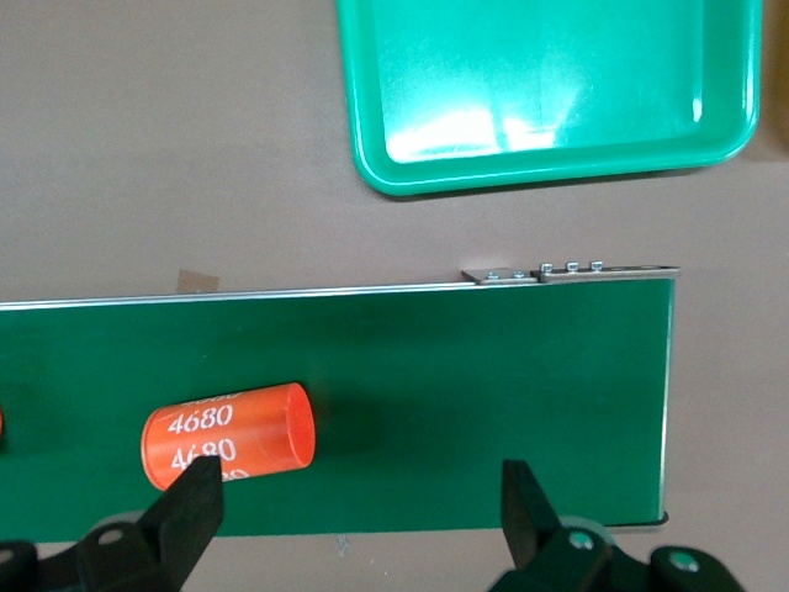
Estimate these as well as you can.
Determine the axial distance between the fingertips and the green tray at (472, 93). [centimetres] 17.3 centimetres
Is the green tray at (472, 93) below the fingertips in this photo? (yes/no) no
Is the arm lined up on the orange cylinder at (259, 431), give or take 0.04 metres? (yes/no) no
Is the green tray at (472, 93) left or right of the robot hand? right
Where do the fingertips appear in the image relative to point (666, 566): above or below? above
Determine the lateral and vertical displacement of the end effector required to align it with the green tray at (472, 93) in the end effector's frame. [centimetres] 6.2 centimetres right / 17.7 centimetres up
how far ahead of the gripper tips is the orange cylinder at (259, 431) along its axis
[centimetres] 8.0 centimetres
